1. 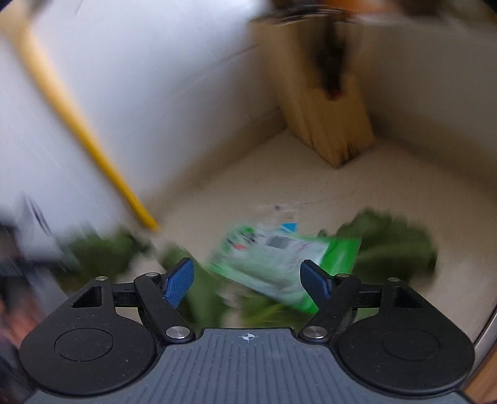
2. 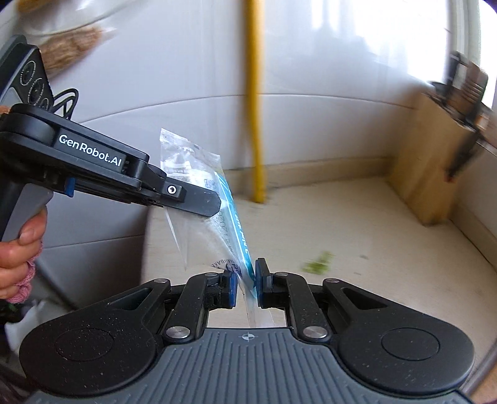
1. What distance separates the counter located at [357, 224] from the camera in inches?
Approximately 13.8 inches.
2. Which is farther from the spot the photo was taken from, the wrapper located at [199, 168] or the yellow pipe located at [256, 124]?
The yellow pipe.
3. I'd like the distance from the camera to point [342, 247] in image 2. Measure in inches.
Approximately 12.3 inches.
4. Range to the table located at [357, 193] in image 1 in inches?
Approximately 10.3 inches.
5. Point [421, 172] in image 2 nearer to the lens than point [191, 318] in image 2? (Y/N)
N.
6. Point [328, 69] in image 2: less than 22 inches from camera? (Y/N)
Y.
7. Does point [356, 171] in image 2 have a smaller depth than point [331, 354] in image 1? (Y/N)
N.
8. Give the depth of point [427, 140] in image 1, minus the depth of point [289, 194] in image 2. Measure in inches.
-7.2 inches.
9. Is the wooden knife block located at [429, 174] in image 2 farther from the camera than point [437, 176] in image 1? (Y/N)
Y.
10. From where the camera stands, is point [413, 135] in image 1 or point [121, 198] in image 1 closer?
Point [413, 135] in image 1.
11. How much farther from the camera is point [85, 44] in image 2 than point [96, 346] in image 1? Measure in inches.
5.9 inches.
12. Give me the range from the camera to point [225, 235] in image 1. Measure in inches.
Approximately 12.6 inches.
